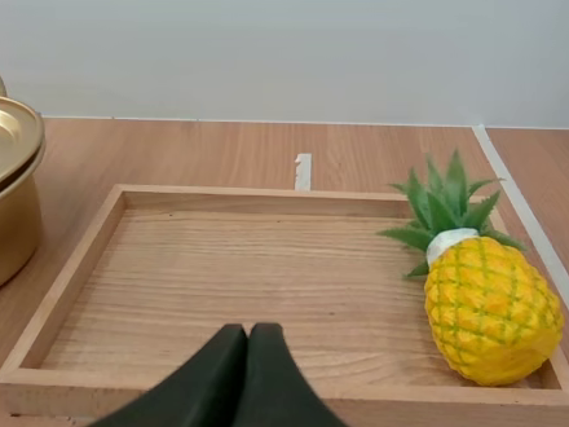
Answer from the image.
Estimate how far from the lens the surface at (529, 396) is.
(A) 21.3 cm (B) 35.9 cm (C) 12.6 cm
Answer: A
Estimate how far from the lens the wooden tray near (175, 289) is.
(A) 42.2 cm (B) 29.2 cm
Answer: B
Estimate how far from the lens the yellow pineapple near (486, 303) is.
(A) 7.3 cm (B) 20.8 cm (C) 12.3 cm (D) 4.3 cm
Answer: B
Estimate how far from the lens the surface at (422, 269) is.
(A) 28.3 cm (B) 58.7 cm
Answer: A
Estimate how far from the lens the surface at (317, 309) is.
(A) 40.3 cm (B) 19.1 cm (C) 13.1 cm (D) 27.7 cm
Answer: D
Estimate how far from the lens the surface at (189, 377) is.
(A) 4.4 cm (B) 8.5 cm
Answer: B
